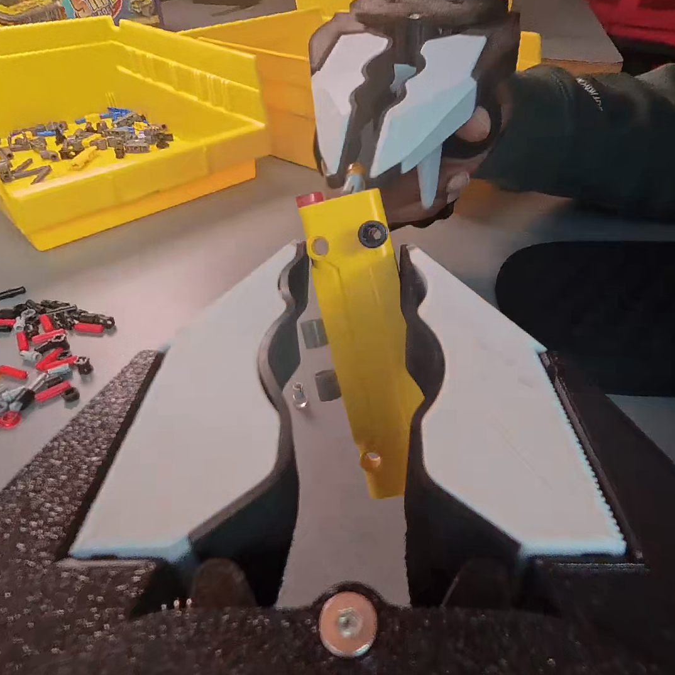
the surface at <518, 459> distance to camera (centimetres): 7.5
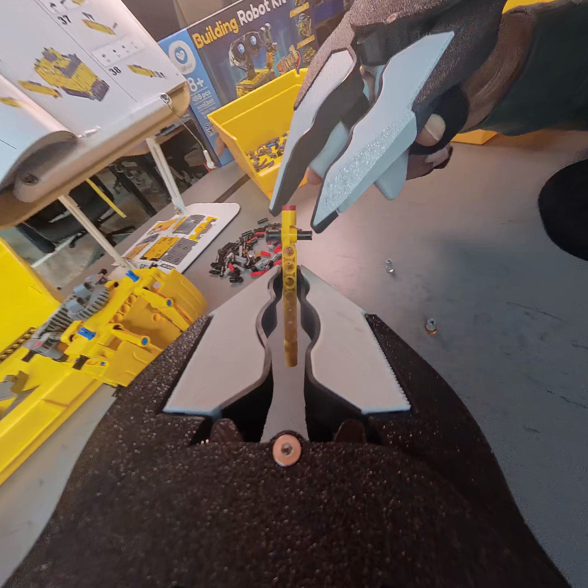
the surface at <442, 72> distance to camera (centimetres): 10.5
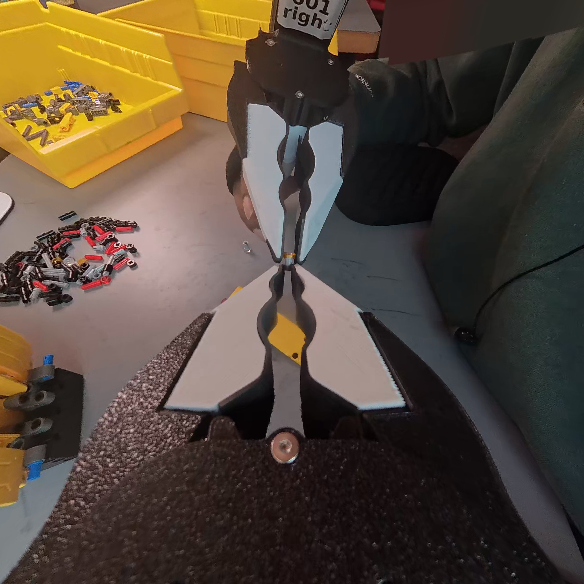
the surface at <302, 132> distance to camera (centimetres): 18.4
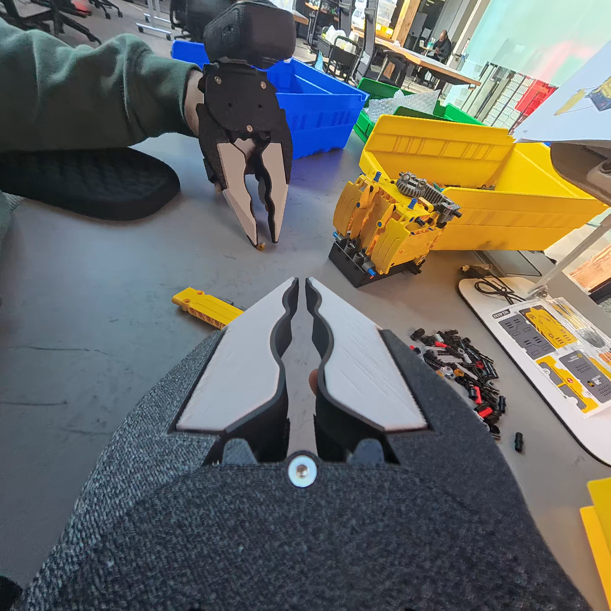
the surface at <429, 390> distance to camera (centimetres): 7.3
